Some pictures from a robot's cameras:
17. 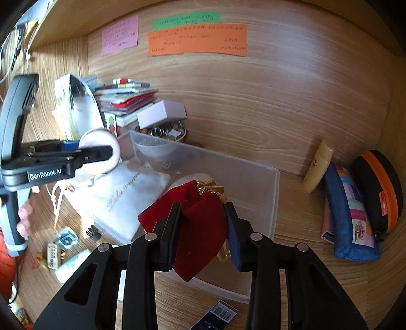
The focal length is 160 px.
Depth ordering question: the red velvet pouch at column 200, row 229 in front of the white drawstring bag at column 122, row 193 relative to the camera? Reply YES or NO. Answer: YES
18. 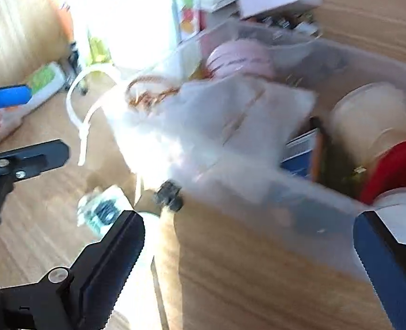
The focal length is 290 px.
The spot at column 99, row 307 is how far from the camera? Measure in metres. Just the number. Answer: 0.07
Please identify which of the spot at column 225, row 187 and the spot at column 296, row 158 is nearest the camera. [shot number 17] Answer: spot at column 225, row 187
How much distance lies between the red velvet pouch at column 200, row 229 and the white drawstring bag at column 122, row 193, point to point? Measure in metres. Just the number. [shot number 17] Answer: 0.11
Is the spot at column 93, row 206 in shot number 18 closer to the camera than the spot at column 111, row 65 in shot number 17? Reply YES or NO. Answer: YES
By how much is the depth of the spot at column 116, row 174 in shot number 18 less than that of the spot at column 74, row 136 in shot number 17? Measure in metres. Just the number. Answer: 0.04
